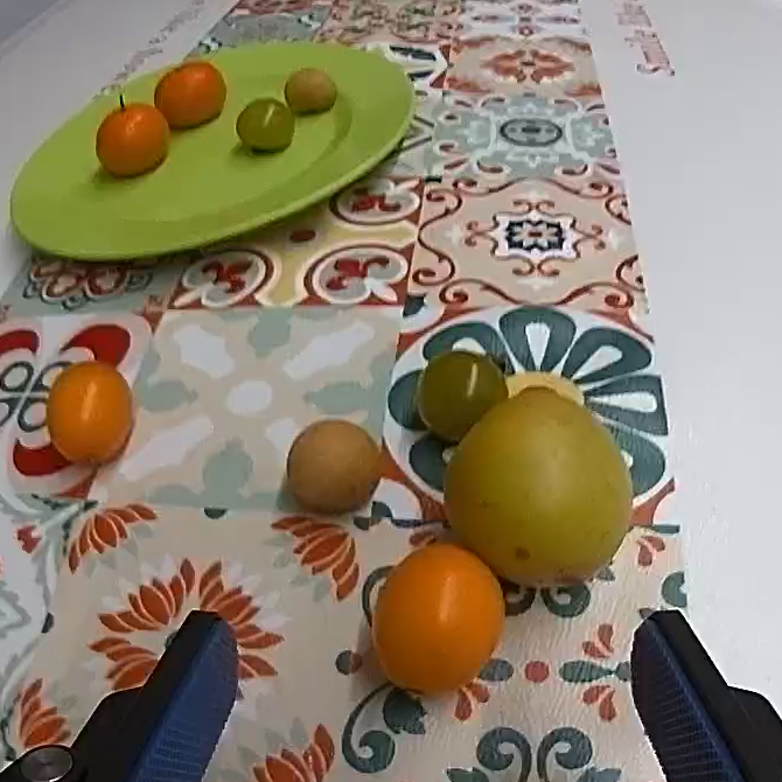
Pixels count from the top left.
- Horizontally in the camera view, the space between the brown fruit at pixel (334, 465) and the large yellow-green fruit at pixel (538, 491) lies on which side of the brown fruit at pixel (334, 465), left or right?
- Right
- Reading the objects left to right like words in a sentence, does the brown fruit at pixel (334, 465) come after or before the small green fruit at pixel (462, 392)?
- Before
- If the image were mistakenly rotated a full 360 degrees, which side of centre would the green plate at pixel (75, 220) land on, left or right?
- Left
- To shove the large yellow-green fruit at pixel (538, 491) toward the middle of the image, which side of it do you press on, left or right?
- Right
